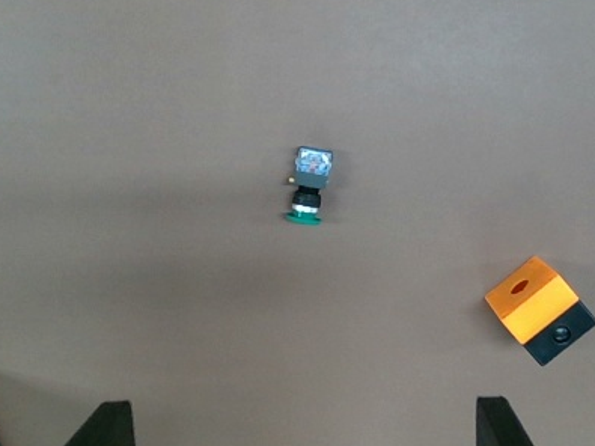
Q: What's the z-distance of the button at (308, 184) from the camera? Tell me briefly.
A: The distance from the camera to the button at (308, 184) is 59.5 cm.
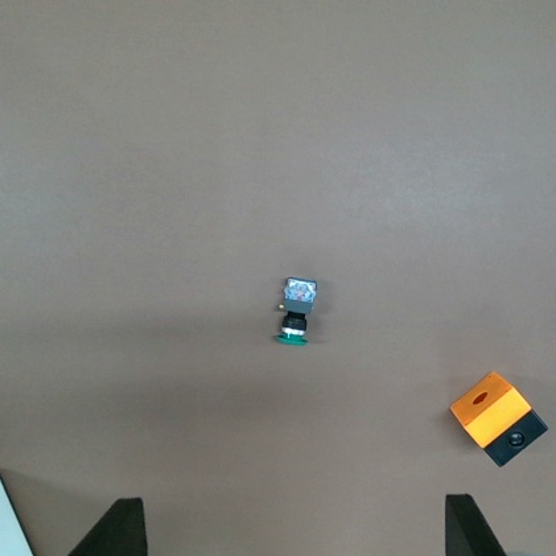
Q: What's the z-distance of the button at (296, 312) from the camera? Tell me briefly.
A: The distance from the camera to the button at (296, 312) is 60.3 cm.
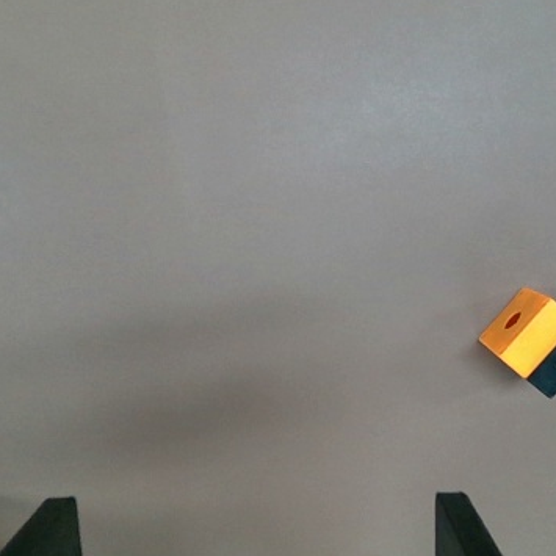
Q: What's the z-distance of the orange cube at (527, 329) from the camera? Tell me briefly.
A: The distance from the camera to the orange cube at (527, 329) is 55.1 cm.
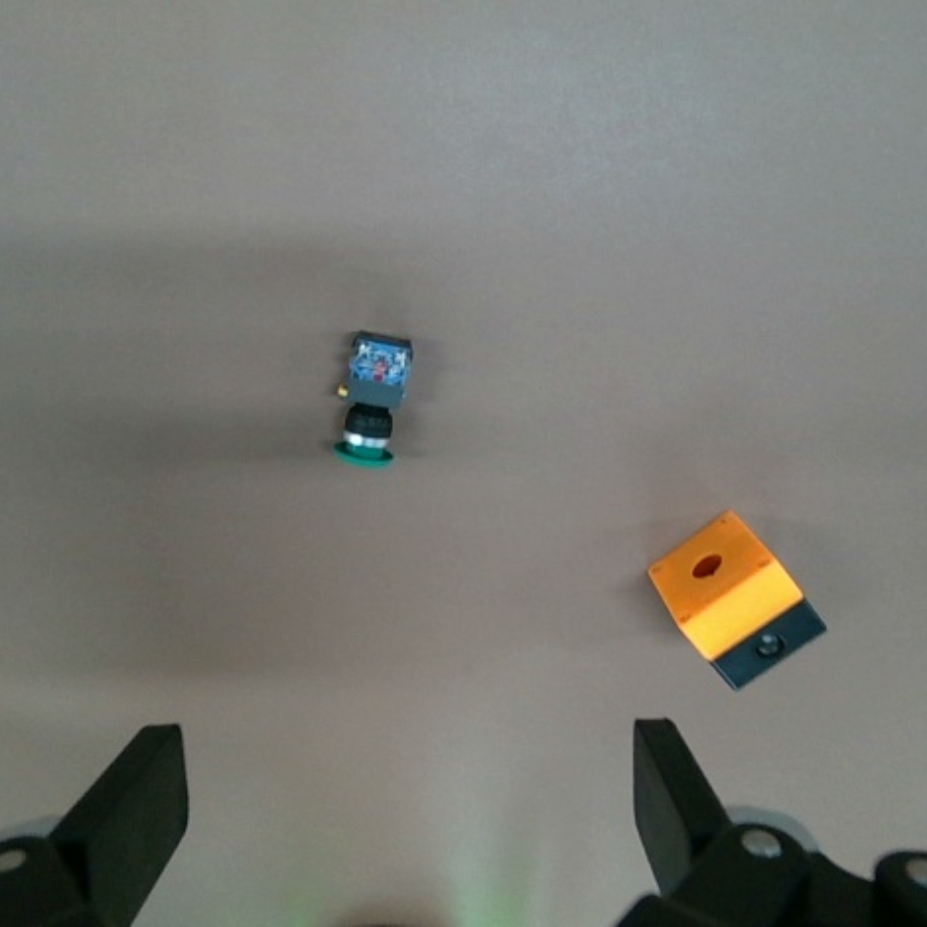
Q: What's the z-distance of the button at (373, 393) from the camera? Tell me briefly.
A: The distance from the camera to the button at (373, 393) is 45.6 cm.
